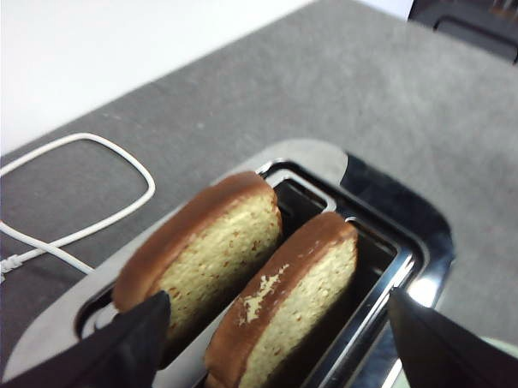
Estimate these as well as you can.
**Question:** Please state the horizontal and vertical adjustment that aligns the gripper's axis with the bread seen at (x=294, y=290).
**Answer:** 0.005 m to the right; 0.023 m down

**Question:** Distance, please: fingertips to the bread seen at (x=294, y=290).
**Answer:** 0.046 m

